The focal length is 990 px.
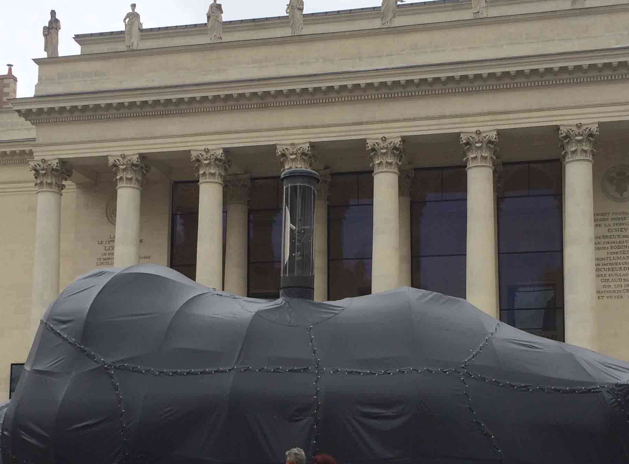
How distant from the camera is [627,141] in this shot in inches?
1417

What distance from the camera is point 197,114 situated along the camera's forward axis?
36823 mm

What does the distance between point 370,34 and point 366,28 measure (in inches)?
31.2

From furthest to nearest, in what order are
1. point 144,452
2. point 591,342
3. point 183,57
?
point 183,57
point 591,342
point 144,452

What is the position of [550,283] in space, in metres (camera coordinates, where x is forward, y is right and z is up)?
(36.05, 8.45, -1.85)

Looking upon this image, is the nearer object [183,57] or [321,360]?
[321,360]

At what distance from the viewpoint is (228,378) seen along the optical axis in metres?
12.3

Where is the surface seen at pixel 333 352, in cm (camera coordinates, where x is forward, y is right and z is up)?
(1252, 24, -153)

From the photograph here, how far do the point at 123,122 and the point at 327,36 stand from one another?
828cm

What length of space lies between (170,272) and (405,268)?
2299cm

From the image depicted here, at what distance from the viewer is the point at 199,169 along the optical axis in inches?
1440

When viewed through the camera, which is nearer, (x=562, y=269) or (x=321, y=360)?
(x=321, y=360)

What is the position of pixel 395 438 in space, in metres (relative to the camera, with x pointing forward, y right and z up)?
(12.00, 0.98, -2.50)

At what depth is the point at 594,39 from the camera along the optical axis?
34.8m

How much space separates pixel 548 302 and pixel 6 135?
23.5 metres

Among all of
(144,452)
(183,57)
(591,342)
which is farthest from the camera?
(183,57)

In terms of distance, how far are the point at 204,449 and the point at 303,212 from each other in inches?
146

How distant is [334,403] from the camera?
1212cm

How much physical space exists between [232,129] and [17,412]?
24.3m

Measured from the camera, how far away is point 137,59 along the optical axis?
38576mm

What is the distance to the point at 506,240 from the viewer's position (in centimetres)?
3673

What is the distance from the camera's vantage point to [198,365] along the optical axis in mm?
12580

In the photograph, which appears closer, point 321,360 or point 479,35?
point 321,360
